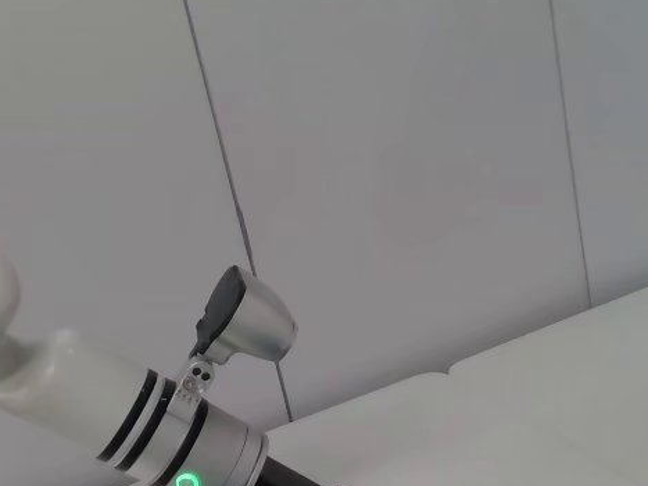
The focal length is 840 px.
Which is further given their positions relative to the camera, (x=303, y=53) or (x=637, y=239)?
(x=637, y=239)

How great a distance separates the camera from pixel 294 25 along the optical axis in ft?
2.632

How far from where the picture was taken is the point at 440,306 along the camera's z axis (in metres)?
0.938

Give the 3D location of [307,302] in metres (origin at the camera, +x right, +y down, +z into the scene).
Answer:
(-0.017, 0.061, 0.871)

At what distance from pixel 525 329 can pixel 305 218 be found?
0.322 meters

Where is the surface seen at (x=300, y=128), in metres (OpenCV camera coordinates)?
(-0.023, -0.112, 0.827)

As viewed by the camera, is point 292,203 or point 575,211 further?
point 575,211

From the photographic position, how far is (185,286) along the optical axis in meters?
0.817

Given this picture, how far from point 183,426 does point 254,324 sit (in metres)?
0.071

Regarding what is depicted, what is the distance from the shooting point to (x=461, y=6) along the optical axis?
0.865 metres

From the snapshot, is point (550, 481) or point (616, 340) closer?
point (550, 481)

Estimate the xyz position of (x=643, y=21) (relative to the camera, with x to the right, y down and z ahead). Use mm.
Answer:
(358, -248, 956)

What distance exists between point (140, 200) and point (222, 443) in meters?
0.358

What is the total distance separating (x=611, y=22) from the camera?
3.083 ft

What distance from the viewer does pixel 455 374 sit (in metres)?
0.904

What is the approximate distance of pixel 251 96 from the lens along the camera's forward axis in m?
0.801

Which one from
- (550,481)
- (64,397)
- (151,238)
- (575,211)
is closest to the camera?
(64,397)

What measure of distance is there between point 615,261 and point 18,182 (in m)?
0.688

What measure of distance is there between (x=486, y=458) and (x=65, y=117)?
18.55 inches

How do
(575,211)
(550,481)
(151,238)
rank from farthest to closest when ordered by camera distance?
1. (575,211)
2. (151,238)
3. (550,481)

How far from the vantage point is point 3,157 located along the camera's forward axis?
2.396ft

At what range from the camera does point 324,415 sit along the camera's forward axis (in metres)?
0.872

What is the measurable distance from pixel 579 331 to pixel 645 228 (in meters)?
0.180
